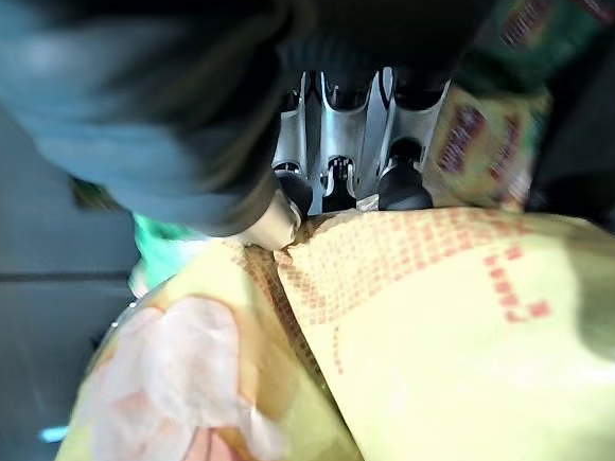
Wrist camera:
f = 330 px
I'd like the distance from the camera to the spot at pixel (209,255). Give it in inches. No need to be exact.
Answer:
4
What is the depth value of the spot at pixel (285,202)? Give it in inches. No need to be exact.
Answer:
4
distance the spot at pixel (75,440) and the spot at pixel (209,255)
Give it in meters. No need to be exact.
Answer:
0.06
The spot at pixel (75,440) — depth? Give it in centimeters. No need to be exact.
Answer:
7
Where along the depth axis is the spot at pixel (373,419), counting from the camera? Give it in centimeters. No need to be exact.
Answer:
8
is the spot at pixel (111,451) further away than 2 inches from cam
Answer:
Yep
